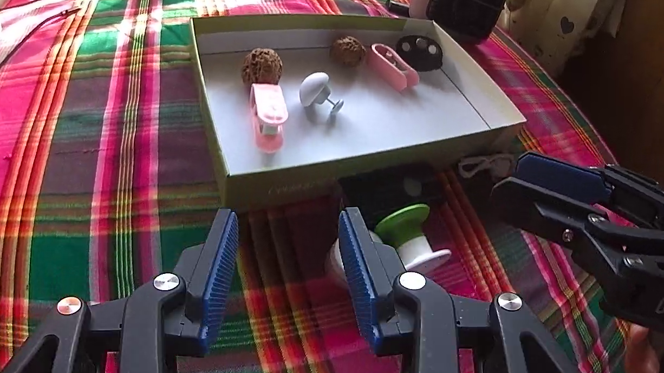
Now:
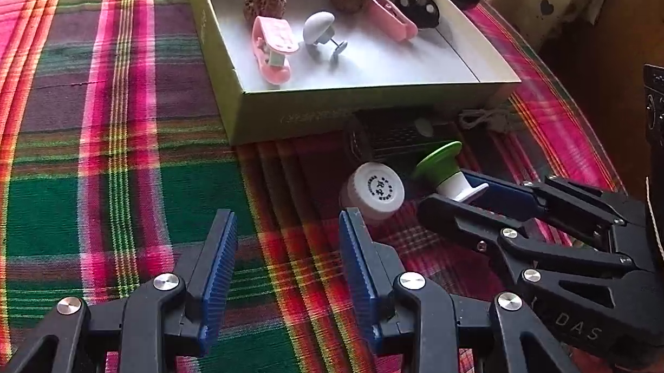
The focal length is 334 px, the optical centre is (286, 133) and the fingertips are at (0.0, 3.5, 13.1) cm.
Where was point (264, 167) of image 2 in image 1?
[254, 231]
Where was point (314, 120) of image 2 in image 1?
[301, 190]
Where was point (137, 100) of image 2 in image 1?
[142, 167]
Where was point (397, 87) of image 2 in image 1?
[386, 152]
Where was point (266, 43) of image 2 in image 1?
[258, 113]
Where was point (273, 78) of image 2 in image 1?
[266, 147]
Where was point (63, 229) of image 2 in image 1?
[76, 280]
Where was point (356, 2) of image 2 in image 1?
[355, 55]
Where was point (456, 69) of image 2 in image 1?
[462, 113]
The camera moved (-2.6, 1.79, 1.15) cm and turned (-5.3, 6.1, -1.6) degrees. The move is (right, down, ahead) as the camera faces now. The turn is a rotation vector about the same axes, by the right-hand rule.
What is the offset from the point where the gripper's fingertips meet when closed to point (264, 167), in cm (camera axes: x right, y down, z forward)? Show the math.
Match in image 1: (254, 231)
Lens distortion: small
Without the rotation = (254, 231) rotated by (5.3, -6.1, 1.6) degrees = (216, 198)
Parallax in x = 216 - 264 = -48 px
Pixels from centre = 216 - 286 = -70 px
Depth = (focal length * move right - pixels from centre * move ahead) / parallax = (334 * (-2.6) - (-70) * 1.15) / (-48) = (-868.4 - (-80.5)) / (-48) = -787.9 / (-48) = 16.4 cm
Right of the camera = (x - centre x) * depth / focal length = (264 - 286) * 16.4 / 334 = -1.1 cm
Down from the camera = (y - centre y) * depth / focal length = (167 - 133) * 16.4 / 334 = 1.7 cm
Offset = (right, down, depth) - fingertips = (-1.1, 1.7, 16.4) - (0.0, 3.5, 13.1) = (-1.1, -1.8, 3.3) cm
Is that point where the fingertips would close? no
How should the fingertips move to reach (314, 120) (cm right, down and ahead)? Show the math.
Match in image 1: (301, 190)
Lens distortion: small
Without the rotation = (301, 190) rotated by (5.3, -6.1, 1.6) degrees = (264, 159)
Parallax in x = 264 - 314 = -50 px
Pixels from centre = 264 - 286 = -22 px
Depth = (focal length * move right - pixels from centre * move ahead) / parallax = (334 * (-2.6) - (-22) * 1.15) / (-50) = (-868.4 - (-25.3)) / (-50) = -843.1 / (-50) = 16.9 cm
Right of the camera = (x - centre x) * depth / focal length = (314 - 286) * 16.9 / 334 = 1.4 cm
Down from the camera = (y - centre y) * depth / focal length = (120 - 133) * 16.9 / 334 = -0.7 cm
Offset = (right, down, depth) - fingertips = (1.4, -0.7, 16.9) - (0.0, 3.5, 13.1) = (1.4, -4.2, 3.8) cm
Is that point where the fingertips would close? no
